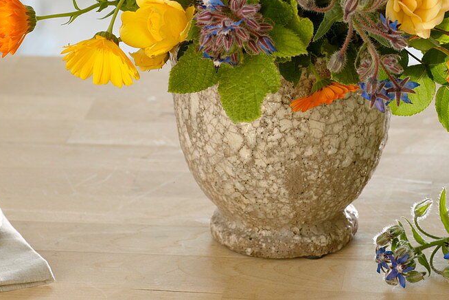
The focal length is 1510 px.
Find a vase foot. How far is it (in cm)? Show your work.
Location: (285, 237)
Endpoints: (215, 238), (353, 234)
Span in pixels = sqrt((353 - 215)^2 + (238 - 234)^2) = 138 px
True span: about 9.9 cm
Depth = focal length * true span / span in pixels = 1510 * 9.9 / 138 = 108.3 cm
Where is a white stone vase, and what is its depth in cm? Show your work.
Location: (283, 169)
Endpoints: (187, 160), (369, 178)
Span in pixels = sqrt((369 - 187)^2 + (178 - 160)^2) = 183 px
True span: about 12.5 cm
Depth = focal length * true span / span in pixels = 1510 * 12.5 / 183 = 103.1 cm
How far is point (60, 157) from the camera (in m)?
1.25
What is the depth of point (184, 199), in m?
1.18
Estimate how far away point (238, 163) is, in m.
1.03
